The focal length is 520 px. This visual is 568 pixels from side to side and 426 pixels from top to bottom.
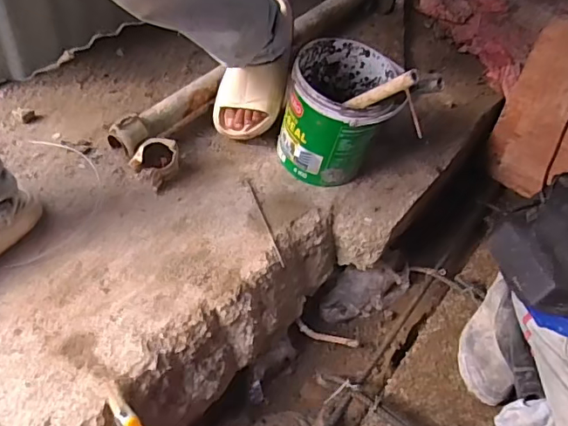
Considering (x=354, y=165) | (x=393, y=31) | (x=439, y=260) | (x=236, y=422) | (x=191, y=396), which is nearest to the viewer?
(x=191, y=396)

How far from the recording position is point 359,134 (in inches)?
33.42

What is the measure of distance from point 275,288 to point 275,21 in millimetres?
435

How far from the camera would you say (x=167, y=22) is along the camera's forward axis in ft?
1.999

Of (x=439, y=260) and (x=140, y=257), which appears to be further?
(x=439, y=260)

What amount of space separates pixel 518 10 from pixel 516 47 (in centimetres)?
17.0

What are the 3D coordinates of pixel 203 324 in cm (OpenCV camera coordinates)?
(-12.0, 16.6, 77.3)

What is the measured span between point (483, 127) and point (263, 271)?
0.630 meters

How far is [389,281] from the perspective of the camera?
3.342ft

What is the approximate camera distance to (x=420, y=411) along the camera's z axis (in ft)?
2.834

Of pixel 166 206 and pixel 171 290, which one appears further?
pixel 166 206

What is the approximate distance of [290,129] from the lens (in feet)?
2.914

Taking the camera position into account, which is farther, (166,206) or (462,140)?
(462,140)

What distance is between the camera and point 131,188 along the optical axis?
88.6 centimetres

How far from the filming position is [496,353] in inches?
35.25

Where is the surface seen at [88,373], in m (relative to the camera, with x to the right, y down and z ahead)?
(-0.262, 0.215, 0.693)

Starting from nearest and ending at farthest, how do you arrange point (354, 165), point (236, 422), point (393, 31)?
point (236, 422) → point (354, 165) → point (393, 31)

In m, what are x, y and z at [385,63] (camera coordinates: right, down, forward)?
(0.170, -0.251, 0.867)

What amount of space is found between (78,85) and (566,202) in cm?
89.3

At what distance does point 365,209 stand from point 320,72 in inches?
10.20

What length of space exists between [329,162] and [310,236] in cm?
13.3

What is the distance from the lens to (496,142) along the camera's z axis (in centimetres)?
114.8

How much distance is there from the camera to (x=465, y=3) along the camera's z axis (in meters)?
1.289
